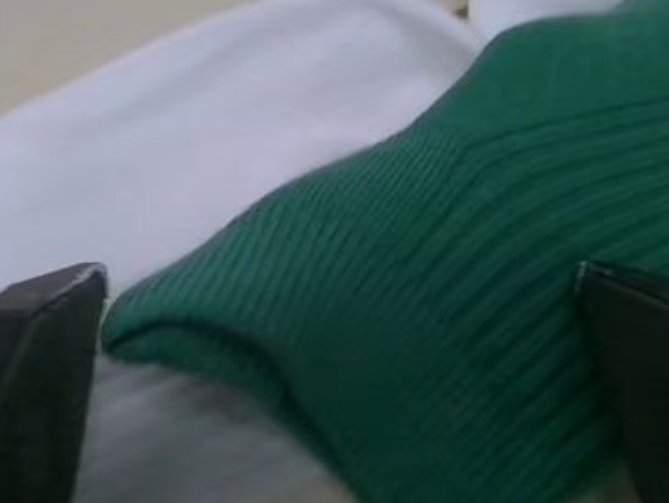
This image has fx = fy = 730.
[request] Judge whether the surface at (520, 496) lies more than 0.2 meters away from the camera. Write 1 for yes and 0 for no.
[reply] 0
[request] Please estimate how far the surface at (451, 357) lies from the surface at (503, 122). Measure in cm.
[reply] 3.3 centimeters
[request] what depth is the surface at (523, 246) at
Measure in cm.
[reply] 9.7 centimeters
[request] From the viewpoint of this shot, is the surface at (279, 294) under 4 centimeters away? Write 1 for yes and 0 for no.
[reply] 0
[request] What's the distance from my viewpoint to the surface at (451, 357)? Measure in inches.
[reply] 3.6 inches
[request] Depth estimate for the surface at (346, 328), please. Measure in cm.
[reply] 8.8 centimeters
